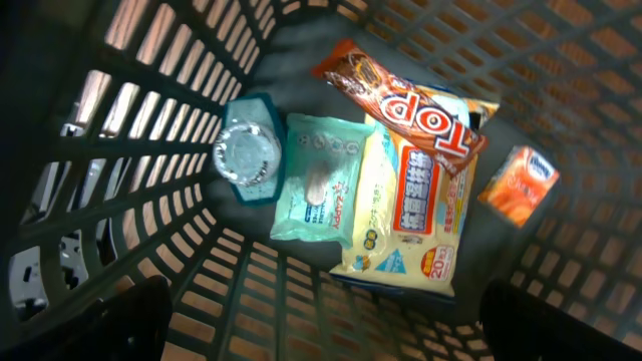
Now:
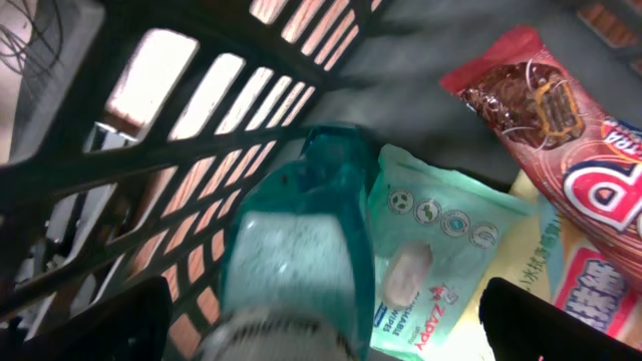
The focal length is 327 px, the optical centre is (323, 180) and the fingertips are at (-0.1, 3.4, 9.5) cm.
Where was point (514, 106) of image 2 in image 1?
[348, 76]
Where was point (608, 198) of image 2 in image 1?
[401, 111]
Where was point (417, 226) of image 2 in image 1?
[316, 151]
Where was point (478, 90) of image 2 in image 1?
[329, 72]
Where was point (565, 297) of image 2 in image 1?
[404, 174]
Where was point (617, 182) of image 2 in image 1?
[402, 102]
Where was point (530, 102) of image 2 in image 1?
[354, 72]
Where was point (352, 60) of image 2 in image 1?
[259, 69]
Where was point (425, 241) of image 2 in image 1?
[322, 159]
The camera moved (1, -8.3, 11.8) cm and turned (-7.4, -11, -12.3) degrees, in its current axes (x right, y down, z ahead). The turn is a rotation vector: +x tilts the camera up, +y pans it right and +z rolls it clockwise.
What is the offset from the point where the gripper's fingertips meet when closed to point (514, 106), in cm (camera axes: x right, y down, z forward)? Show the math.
Same point in image 1: (348, 76)
Lens distortion: small
With the camera's turn undone = (348, 76) rotated by (7.4, 11, 12.3) degrees = (444, 38)
Disparity in x = 444 − 514 = -70 px
Pixels from centre = 444 − 323 = 121 px
Depth = (focal length × move right − pixels from centre × move ahead) / disparity = (327 × 1 − 121 × 11.8) / (-70) = (327 − 1427.8) / (-70) = -1100.8 / (-70) = 15.7 cm
Right of the camera = (x − centre x) × depth / focal length = (514 − 323) × 15.7 / 327 = 9.2 cm
Down from the camera = (y − centre y) × depth / focal length = (106 − 180) × 15.7 / 327 = -3.6 cm
Offset = (right, down, depth) − fingertips = (9.2, -3.6, 15.7) − (-0.1, 3.4, 9.5) = (9.3, -7.0, 6.2) cm
Is that point where the fingertips would close? no
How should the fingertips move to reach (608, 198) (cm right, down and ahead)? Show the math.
Same point in image 1: (401, 111)
Lens distortion: small
With the camera's turn undone = (401, 111) rotated by (7.4, 11, 12.3) degrees = (495, 86)
Disparity in x = 495 − 608 = -113 px
Pixels from centre = 495 − 323 = 172 px
Depth = (focal length × move right − pixels from centre × move ahead) / disparity = (327 × 1 − 172 × 11.8) / (-113) = (327 − 2029.6) / (-113) = -1702.6 / (-113) = 15.1 cm
Right of the camera = (x − centre x) × depth / focal length = (608 − 323) × 15.1 / 327 = 13.2 cm
Down from the camera = (y − centre y) × depth / focal length = (198 − 180) × 15.1 / 327 = 0.8 cm
Offset = (right, down, depth) − fingertips = (13.2, 0.8, 15.1) − (-0.1, 3.4, 9.5) = (13.3, -2.6, 5.6) cm
Is that point where the fingertips would close? no
